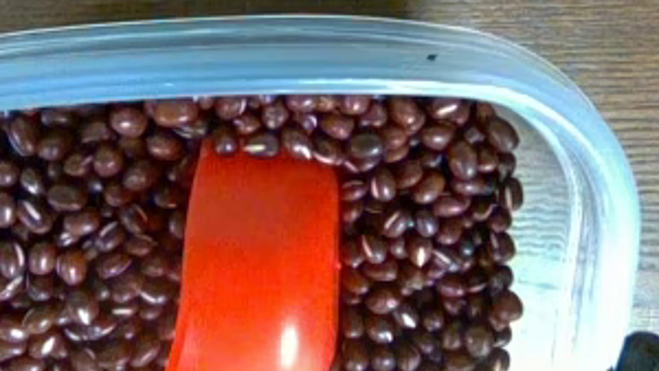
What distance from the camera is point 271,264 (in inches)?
5.51

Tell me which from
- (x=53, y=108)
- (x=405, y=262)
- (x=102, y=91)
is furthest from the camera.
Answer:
(x=405, y=262)

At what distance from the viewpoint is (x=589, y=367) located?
15.3 cm

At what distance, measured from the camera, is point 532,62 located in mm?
126

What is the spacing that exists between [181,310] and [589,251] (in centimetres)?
8.0

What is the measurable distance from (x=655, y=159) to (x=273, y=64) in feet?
0.48

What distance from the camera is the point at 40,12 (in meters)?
0.18

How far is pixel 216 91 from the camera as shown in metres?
0.12

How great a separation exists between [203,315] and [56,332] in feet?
0.13

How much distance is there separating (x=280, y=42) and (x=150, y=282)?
64mm

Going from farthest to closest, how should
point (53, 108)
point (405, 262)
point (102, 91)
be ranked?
point (405, 262), point (53, 108), point (102, 91)

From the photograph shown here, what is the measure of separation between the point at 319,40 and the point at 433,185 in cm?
5.1

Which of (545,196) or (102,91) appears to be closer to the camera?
(102,91)

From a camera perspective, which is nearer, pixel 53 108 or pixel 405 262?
pixel 53 108

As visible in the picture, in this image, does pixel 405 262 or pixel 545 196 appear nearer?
pixel 405 262

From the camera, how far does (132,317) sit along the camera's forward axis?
0.511ft

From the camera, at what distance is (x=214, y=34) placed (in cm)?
11.7

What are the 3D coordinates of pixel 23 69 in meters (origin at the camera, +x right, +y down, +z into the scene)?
(-0.050, -0.019, 0.112)

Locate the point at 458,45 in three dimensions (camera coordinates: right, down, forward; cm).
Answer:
(2.2, -2.4, 12.0)

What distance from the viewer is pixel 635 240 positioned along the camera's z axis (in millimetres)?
138

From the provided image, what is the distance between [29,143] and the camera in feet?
0.45

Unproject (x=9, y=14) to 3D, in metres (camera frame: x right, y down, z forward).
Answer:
(-0.083, -0.044, 0.175)
